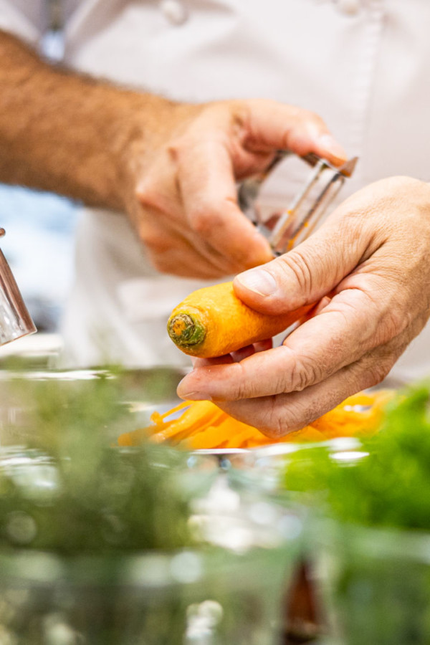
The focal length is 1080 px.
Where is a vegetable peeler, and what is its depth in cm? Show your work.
Location: (299, 206)
Edges: (258, 228), (357, 158)
Size in the image = sqrt((357 - 258)^2 + (228 - 158)^2) = 121 px
Real size ≈ 6.5 cm
Distance = focal length * real size / size in the image = 1080 * 6.5 / 121 = 58.0 cm
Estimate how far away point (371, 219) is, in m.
0.53
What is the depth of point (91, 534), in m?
0.37
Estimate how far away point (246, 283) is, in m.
0.49
